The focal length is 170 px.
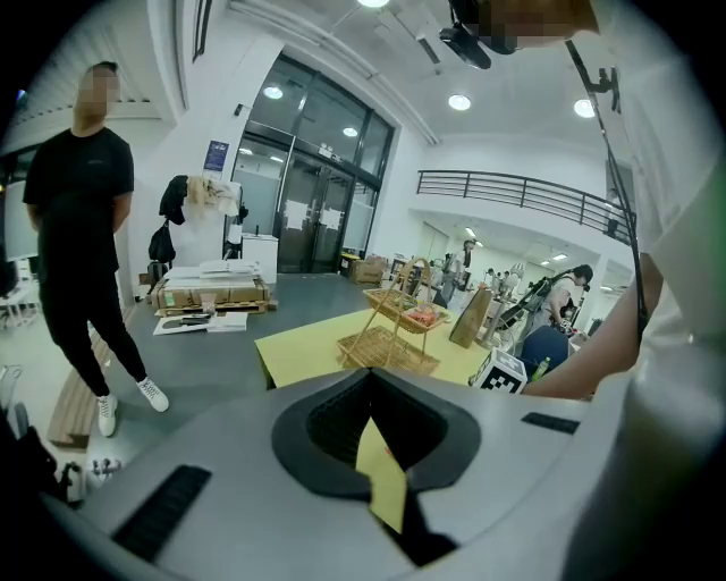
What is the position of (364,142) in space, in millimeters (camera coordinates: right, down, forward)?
(-18, -3552, 3453)

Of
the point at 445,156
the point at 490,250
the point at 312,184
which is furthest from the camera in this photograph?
the point at 490,250

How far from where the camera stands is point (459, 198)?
153.69 inches

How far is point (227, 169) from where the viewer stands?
71.40 inches

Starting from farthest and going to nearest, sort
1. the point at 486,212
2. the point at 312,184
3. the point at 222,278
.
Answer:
the point at 486,212
the point at 312,184
the point at 222,278

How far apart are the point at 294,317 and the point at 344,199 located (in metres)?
2.98

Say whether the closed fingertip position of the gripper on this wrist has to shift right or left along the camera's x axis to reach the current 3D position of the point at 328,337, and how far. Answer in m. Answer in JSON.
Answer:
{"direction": "left", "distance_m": 0.137}

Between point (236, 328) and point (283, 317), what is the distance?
0.57 m

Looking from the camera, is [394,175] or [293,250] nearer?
[293,250]

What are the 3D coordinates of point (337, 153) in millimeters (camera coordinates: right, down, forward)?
(-615, -2952, 3191)

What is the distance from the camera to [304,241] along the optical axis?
345.3cm

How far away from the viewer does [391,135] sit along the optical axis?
12.624 ft

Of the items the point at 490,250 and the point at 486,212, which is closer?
the point at 486,212

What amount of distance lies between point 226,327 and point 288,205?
2503mm

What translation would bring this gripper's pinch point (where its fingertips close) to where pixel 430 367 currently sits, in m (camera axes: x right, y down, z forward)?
(0.198, 0.200, 0.386)

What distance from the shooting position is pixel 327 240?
3804 millimetres

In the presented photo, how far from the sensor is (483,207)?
352.8 centimetres

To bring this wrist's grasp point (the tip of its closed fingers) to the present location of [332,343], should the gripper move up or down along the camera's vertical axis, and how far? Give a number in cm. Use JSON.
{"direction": "down", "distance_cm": 13.5}

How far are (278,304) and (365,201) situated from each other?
11.280 feet

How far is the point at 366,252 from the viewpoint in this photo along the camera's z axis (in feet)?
15.40

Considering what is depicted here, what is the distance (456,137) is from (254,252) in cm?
599.3

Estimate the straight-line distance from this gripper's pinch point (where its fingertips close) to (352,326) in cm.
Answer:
59.0

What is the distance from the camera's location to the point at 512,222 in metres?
3.12

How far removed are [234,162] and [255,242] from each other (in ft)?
4.46

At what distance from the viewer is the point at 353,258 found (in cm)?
413.8

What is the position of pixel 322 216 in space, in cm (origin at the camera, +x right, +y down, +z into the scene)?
(-92.8, -155.3, 351.0)

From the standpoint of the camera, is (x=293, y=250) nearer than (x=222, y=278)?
No
